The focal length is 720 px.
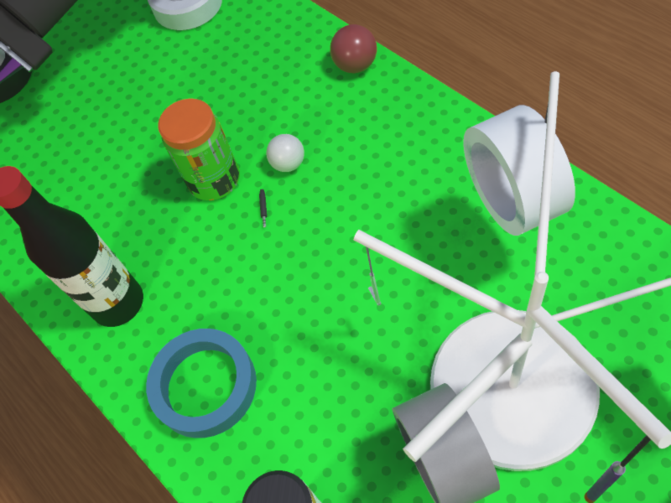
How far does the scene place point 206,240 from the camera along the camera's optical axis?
2.638ft

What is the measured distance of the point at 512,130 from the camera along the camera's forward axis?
600mm

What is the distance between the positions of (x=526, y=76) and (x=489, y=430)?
127.3 centimetres

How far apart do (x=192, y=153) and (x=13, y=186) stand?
0.208m

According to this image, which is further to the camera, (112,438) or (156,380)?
(112,438)

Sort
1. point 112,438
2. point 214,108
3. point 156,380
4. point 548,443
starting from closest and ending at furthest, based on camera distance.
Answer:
point 548,443 < point 156,380 < point 214,108 < point 112,438

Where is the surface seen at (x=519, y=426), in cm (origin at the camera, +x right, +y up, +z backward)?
(16.5, -15.7, -64.9)

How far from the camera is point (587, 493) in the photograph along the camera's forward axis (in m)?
0.585

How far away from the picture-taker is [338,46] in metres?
0.852

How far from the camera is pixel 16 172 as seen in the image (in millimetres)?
583

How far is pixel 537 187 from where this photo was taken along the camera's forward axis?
1.942 feet

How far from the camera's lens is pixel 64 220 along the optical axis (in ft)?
2.085

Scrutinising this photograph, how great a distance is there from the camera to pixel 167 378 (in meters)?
0.722

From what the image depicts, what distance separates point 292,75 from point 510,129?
381 mm

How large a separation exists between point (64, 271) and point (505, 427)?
0.422 metres

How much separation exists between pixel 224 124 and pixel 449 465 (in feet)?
1.680

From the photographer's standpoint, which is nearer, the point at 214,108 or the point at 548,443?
the point at 548,443

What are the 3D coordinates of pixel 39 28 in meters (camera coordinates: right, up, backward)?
(-0.329, 0.248, -0.803)

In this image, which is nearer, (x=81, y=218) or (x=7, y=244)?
(x=81, y=218)

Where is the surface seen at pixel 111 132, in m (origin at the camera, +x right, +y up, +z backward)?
(-0.278, 0.148, -0.899)

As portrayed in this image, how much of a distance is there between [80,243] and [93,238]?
2.0 cm

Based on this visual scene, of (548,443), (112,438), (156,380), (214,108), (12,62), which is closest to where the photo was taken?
(548,443)

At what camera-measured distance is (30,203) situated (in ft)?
1.955
